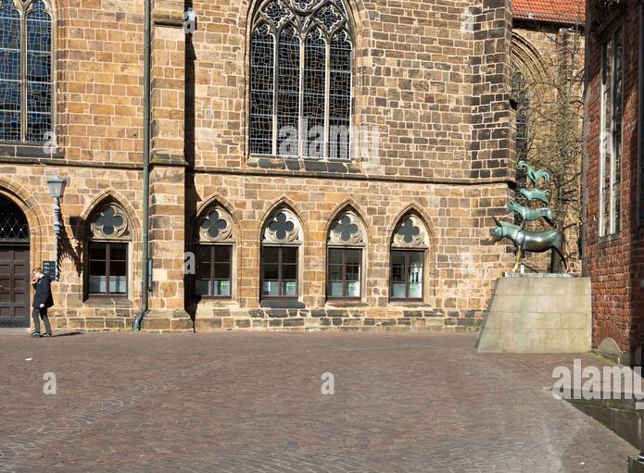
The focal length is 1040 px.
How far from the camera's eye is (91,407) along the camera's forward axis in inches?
431

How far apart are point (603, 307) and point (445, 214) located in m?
10.4

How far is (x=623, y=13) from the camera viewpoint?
54.0ft

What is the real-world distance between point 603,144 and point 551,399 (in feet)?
23.5

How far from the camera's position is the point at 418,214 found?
27.3 m

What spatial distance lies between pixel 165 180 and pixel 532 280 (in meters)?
9.70

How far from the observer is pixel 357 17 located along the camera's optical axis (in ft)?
88.3

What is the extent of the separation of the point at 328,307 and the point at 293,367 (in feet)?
35.2

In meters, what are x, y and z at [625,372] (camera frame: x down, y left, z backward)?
(1.84, -4.11, -14.08)

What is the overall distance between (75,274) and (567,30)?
20949 mm

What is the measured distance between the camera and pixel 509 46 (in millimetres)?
27303

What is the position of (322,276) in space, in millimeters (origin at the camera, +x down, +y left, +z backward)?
(1001, -25, -26282)

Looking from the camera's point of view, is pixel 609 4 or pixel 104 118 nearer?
pixel 609 4

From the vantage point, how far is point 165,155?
2393 centimetres

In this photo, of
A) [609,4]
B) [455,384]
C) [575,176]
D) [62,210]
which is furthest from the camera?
[575,176]

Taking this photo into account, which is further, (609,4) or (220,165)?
(220,165)

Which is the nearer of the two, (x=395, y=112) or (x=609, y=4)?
(x=609, y=4)

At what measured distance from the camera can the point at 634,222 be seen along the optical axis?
1548cm

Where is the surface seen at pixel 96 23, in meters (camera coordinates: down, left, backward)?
(-5.00, 5.28, -24.11)

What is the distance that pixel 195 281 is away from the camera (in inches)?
991

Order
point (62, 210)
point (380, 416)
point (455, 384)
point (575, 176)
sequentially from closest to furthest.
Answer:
point (380, 416) < point (455, 384) < point (62, 210) < point (575, 176)

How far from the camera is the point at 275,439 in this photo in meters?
9.26

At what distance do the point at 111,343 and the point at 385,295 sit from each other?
9.28m
